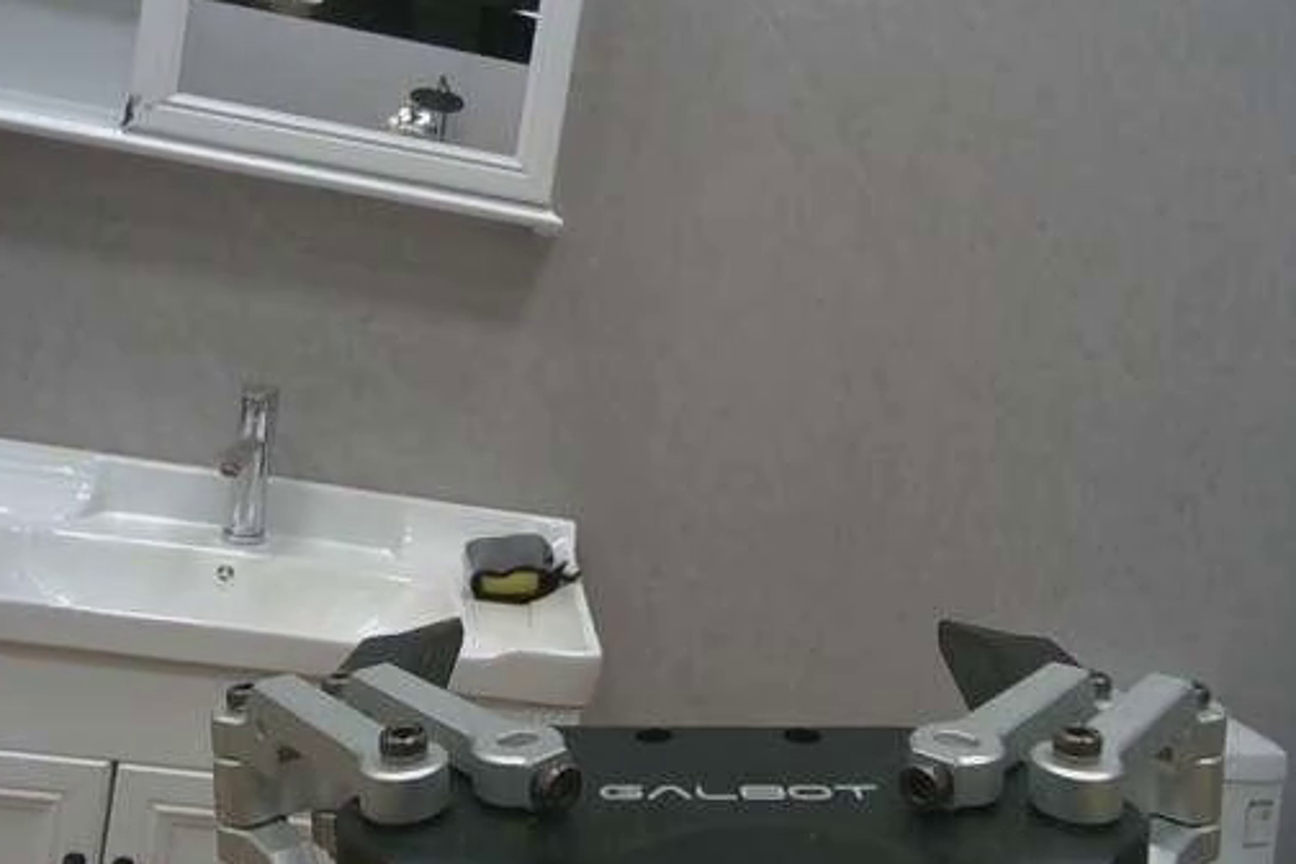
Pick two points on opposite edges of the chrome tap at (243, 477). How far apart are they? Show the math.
True size ≈ 19.0 cm
Opposite edges: (237, 544), (253, 388)
Apparent size = √((253 - 237)² + (544 - 388)²) = 157 px
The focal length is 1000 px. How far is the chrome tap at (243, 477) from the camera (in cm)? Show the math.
Distance from the camera = focal length · true size / apparent size = 1000 · 19.0 / 157 = 121.0 cm
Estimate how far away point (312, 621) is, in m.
1.151
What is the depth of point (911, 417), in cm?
138.1
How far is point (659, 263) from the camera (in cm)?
131.0
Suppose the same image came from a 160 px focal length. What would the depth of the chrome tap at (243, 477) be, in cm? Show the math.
Distance from the camera = focal length · true size / apparent size = 160 · 19.0 / 157 = 19.4 cm
